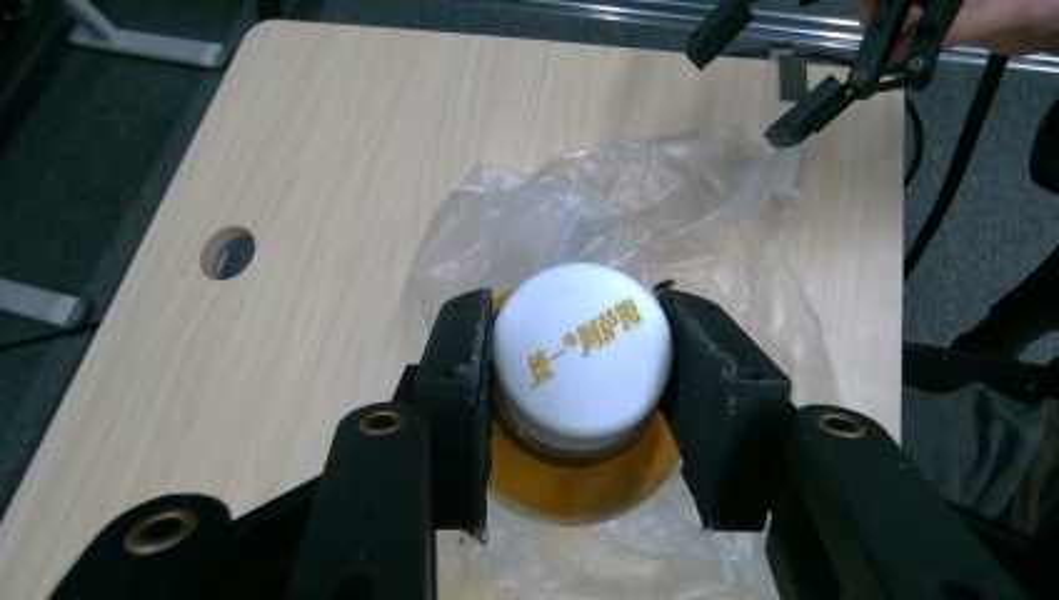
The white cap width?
3.0 cm.

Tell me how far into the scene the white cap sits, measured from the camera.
9.1 cm.

